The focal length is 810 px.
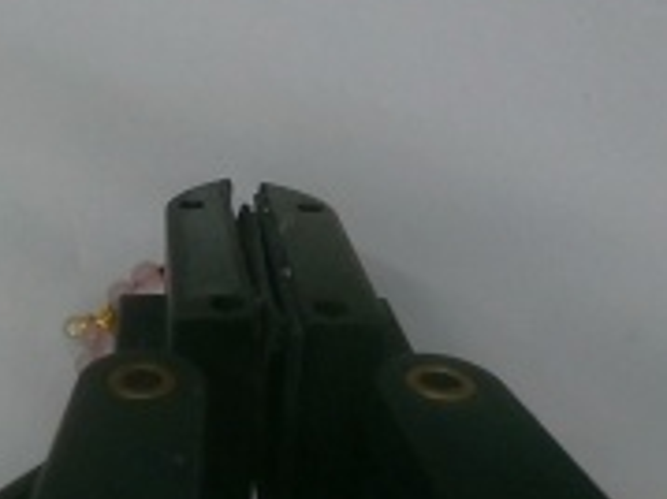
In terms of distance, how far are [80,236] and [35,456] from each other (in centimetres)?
3.6

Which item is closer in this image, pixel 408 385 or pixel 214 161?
pixel 408 385

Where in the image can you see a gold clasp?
(106, 314)

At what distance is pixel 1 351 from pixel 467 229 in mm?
79

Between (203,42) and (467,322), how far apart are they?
68 millimetres

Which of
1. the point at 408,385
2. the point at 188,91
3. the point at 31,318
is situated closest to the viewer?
the point at 408,385

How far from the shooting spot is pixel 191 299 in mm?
79

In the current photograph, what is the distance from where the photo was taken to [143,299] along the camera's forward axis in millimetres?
90

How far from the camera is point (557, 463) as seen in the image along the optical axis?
67mm

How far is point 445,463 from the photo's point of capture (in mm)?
65

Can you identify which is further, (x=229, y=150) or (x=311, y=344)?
(x=229, y=150)

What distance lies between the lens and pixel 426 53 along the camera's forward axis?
15.5cm

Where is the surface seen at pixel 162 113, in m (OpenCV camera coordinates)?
(-0.030, -0.024, 0.141)

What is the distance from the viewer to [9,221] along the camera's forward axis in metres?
0.128

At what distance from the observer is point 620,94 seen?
15.9 cm

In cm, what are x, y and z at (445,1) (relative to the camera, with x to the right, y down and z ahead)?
(2.1, -4.8, 16.0)

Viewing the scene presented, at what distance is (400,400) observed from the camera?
7.3 cm

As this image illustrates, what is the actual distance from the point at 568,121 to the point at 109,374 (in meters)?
0.108
